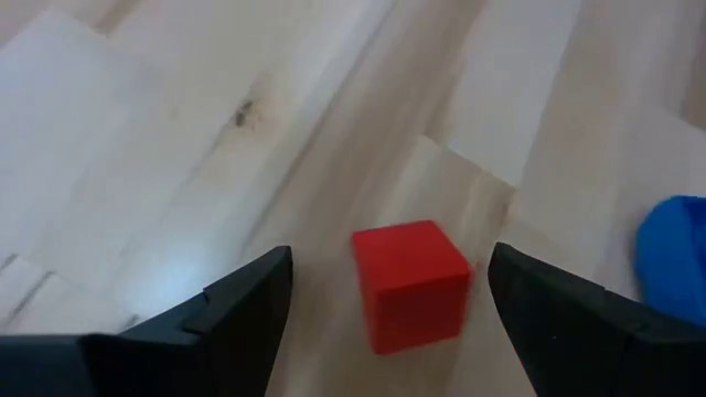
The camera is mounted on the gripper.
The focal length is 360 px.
- Which is nearer the fingertip pads, the small red cube or the blue block?
= small red cube
